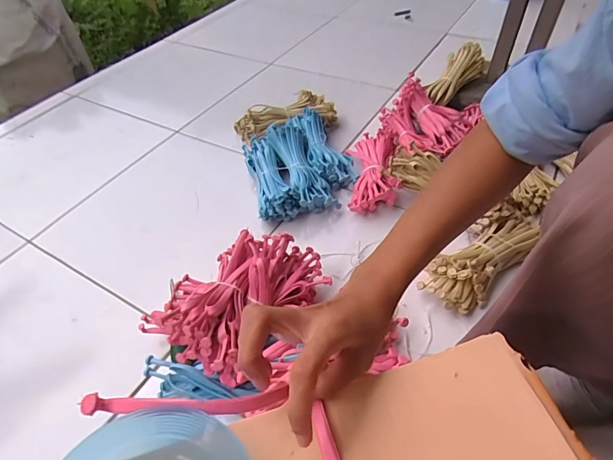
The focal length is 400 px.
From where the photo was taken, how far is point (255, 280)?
0.543m

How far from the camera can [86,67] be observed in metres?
1.378

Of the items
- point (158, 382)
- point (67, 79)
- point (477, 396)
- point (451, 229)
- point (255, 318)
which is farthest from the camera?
point (67, 79)

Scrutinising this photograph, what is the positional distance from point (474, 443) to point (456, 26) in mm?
1279

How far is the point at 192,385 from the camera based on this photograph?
514 mm

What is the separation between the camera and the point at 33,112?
101.4cm

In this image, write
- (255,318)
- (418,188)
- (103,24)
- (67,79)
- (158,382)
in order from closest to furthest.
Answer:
1. (255,318)
2. (158,382)
3. (418,188)
4. (67,79)
5. (103,24)

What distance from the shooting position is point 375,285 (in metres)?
0.306

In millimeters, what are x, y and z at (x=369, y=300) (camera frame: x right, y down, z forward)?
(47, 52, 295)

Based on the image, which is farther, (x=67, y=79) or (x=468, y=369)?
(x=67, y=79)

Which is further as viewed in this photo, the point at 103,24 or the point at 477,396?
the point at 103,24

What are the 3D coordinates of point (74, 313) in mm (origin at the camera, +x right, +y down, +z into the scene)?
(-447, 161, 767)

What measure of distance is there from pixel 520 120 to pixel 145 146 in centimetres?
91.6

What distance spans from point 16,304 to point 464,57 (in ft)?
3.315

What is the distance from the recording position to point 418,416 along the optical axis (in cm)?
26.3

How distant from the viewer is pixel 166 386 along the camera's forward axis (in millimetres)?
520

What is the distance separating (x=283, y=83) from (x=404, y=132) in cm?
51.9

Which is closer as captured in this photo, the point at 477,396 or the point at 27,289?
the point at 477,396

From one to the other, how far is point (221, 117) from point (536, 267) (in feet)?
3.103

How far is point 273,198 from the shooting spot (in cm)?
67.2

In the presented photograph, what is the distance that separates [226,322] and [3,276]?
46.8cm

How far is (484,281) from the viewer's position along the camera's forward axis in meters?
0.572

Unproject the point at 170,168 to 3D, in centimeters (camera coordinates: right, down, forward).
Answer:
(-31.8, -14.4, 93.1)
